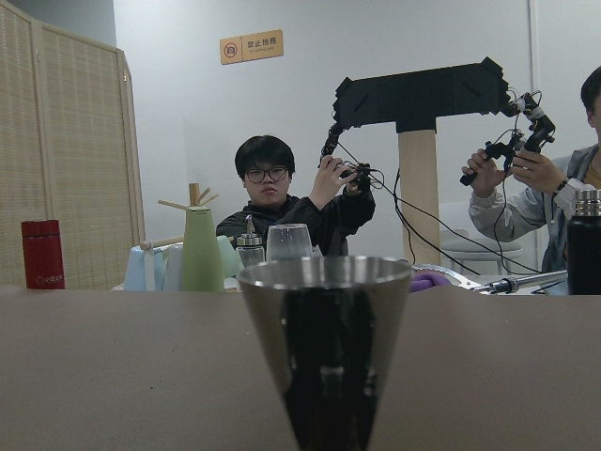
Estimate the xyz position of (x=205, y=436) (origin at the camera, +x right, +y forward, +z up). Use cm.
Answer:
(-5.6, 25.3, -12.1)

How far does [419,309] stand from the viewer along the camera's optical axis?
494 mm

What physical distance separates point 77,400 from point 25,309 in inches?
15.04

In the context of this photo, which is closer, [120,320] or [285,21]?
[120,320]

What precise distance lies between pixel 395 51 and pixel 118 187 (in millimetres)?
1584

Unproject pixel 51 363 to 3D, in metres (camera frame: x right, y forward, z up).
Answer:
(-0.225, 0.392, -0.122)

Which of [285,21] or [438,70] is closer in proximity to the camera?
[438,70]

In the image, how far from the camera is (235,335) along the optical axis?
17.28 inches

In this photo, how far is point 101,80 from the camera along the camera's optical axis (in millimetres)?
1820

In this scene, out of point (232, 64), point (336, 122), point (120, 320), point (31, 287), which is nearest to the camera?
point (120, 320)

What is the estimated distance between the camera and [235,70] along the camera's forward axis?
2.608 meters

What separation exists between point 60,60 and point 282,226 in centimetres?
142.4

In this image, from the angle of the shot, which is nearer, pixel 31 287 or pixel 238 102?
pixel 31 287

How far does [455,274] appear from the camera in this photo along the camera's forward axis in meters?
0.738

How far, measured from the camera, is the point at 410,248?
113.2cm

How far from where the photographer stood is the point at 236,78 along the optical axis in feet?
8.562

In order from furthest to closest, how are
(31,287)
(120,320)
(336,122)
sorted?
(336,122), (31,287), (120,320)

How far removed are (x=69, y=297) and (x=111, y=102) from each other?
140.9cm

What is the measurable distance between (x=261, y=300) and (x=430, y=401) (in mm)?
219

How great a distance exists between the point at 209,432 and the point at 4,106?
156.7cm

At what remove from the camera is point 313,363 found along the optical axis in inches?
4.03

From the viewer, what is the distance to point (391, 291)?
10.3 centimetres

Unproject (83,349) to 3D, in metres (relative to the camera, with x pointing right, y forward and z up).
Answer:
(-0.213, 0.427, -0.118)
